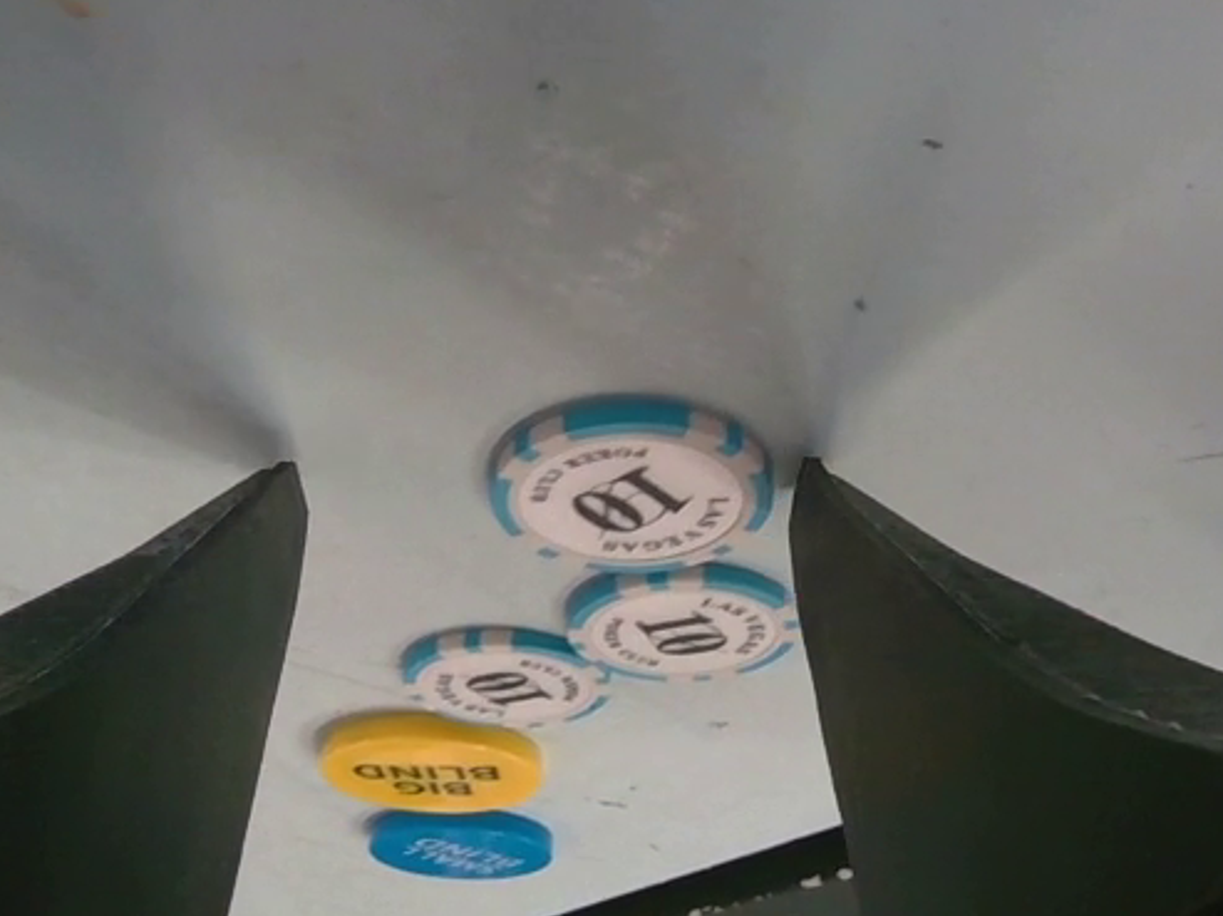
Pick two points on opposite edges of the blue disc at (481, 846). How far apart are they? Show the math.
Real size ≈ 4.9 cm
Endpoints: (370, 846), (551, 846)
Size in pixels = 551 − 370 = 181 px
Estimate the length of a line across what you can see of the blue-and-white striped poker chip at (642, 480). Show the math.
Real size ≈ 3.9 cm
Endpoints: (489, 480), (772, 480)
Size in pixels = 772 − 489 = 283 px
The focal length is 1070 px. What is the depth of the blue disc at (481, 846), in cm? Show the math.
Depth = focal length × real size / size in pixels = 1070 × 4.9 / 181 = 29.0 cm
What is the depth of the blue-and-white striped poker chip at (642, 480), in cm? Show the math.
Depth = focal length × real size / size in pixels = 1070 × 3.9 / 283 = 14.7 cm
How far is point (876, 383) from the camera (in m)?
0.14
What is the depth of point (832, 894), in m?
0.32
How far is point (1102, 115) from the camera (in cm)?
10.1
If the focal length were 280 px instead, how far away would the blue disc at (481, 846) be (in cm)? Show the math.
Depth = focal length × real size / size in pixels = 280 × 4.9 / 181 = 7.6 cm
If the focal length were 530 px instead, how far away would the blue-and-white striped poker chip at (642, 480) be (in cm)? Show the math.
Depth = focal length × real size / size in pixels = 530 × 3.9 / 283 = 7.3 cm
